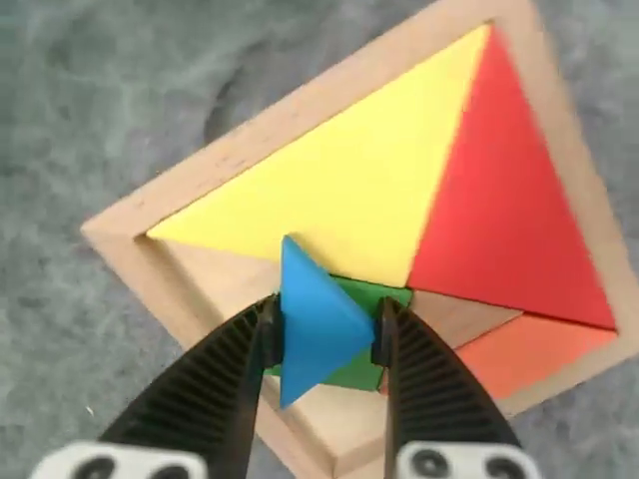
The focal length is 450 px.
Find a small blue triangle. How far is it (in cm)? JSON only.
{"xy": [326, 328], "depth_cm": 11.8}
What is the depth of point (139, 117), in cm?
11.8
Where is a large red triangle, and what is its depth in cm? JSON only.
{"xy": [502, 243], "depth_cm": 12.9}
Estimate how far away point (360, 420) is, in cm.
15.7
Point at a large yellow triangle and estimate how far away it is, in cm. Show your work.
Pixel: (351, 187)
Opposite edges: (316, 128), (407, 276)
Span in pixels = sqrt((407 - 316)^2 + (276 - 128)^2) = 174 px
True span ≈ 4.9 cm
Distance = focal length * true span / span in pixels = 450 * 4.9 / 174 = 12.7 cm
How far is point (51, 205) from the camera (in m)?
0.124
